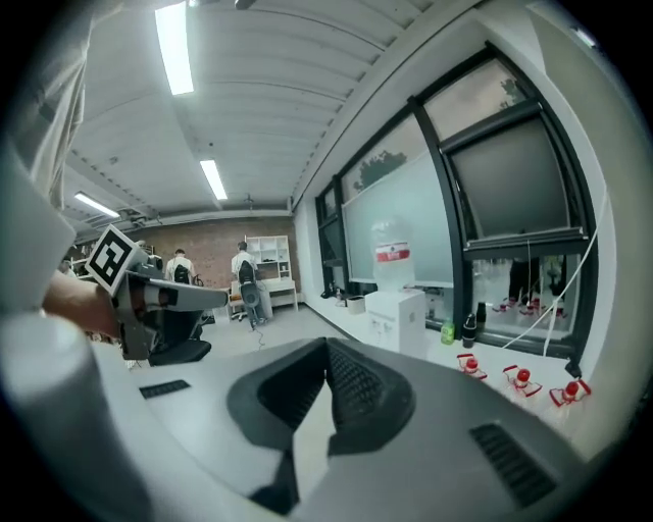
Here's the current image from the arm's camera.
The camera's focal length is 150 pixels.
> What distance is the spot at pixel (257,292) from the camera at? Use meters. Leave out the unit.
2.64
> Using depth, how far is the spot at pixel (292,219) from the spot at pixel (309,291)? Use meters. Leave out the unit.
2.03
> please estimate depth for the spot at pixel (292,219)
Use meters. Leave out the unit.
4.10
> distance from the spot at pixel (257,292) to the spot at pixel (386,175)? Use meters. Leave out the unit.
2.73
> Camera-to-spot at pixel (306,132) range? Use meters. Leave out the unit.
1.75
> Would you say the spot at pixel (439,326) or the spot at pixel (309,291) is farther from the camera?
spot at pixel (309,291)
